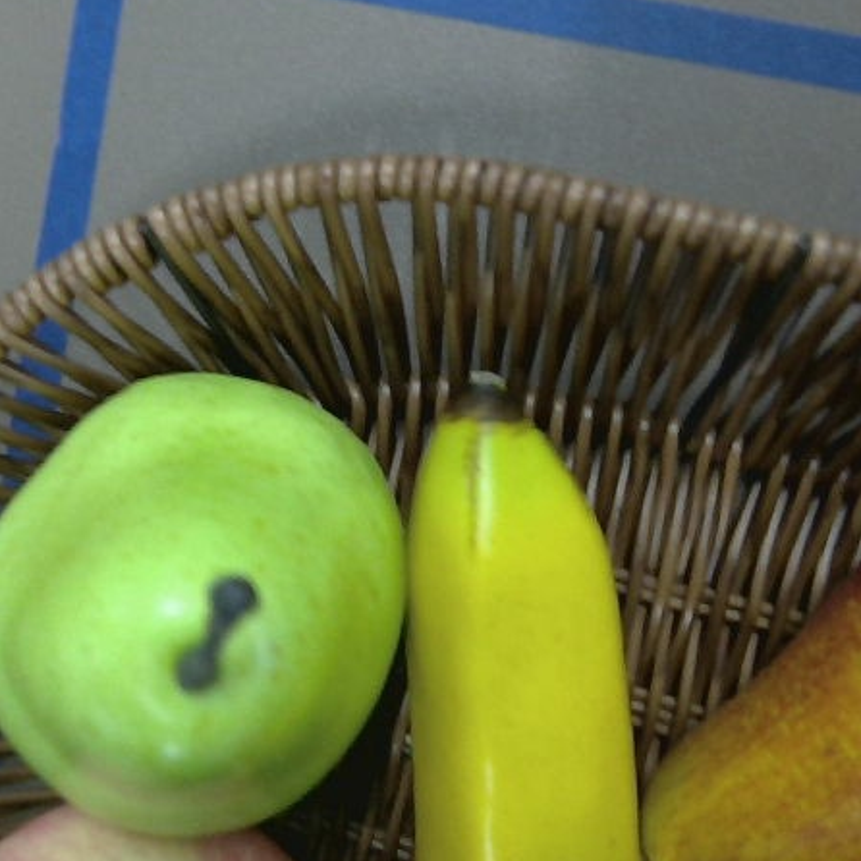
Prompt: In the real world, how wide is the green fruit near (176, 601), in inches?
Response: My estimate is 2.9 in.

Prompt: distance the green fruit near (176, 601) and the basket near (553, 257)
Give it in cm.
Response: Just about 8.5 cm.

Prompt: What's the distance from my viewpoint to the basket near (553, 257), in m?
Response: The basket near (553, 257) sits about 0.155 m away.

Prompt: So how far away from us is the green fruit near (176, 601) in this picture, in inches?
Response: The green fruit near (176, 601) sits about 4.9 in away.

